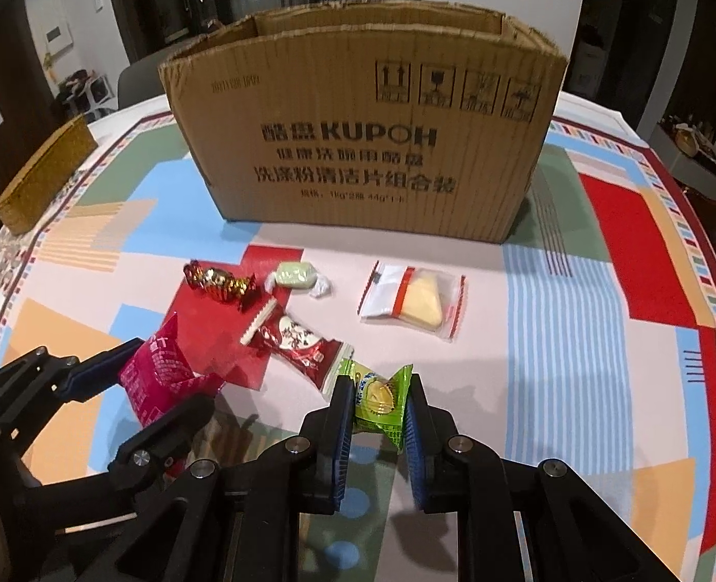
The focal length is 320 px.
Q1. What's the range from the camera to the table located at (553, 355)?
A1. around 16.9 centimetres

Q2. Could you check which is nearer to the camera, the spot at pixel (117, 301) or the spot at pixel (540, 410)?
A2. the spot at pixel (540, 410)

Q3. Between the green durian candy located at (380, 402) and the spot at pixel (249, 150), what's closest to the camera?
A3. the green durian candy located at (380, 402)

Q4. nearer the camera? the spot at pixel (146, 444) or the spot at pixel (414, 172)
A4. the spot at pixel (146, 444)

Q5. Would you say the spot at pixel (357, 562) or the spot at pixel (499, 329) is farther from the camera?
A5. the spot at pixel (499, 329)

